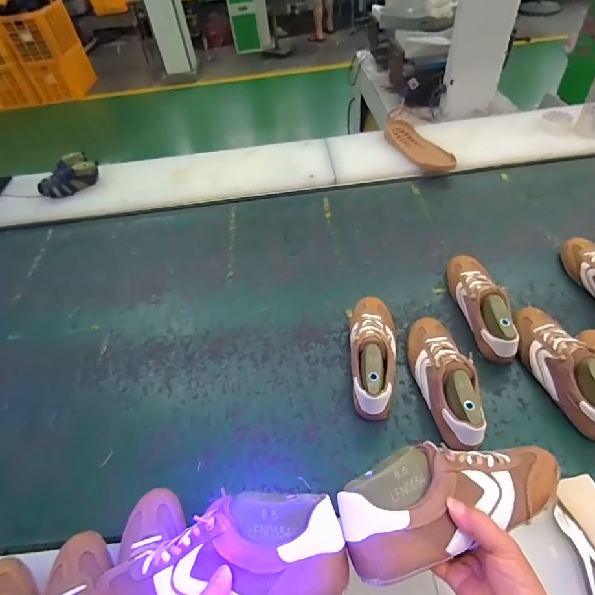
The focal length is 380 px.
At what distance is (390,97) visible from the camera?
1509 mm

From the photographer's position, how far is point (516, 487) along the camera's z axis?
1.285 ft

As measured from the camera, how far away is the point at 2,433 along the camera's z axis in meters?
0.724

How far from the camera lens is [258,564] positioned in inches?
13.73

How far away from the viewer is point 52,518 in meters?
0.616

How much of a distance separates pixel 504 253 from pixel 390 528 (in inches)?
30.59

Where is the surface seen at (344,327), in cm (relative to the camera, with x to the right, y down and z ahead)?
(9.9, 6.3, 81.3)

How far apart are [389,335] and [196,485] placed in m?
0.428

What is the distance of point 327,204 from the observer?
1.094 meters

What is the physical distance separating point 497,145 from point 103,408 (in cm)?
132.6

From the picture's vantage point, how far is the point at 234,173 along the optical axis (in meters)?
1.159

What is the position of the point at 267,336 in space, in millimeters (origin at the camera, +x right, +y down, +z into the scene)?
(-65, 84, 817)

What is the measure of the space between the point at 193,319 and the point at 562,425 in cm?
73.4

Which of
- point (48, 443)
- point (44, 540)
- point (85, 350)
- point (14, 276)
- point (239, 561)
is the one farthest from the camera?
point (14, 276)

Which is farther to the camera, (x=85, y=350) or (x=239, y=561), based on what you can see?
(x=85, y=350)

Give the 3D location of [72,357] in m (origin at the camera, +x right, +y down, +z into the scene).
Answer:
(-0.480, 0.127, 0.820)

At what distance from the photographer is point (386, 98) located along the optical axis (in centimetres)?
152.9

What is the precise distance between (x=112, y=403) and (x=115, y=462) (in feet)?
0.395

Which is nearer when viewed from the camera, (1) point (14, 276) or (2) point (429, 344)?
(2) point (429, 344)

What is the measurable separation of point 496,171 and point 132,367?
1115 mm

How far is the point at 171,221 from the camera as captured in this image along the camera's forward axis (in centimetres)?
110.9

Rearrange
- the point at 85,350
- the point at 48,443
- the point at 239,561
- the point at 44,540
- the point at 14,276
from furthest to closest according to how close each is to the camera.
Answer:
the point at 14,276
the point at 85,350
the point at 48,443
the point at 44,540
the point at 239,561
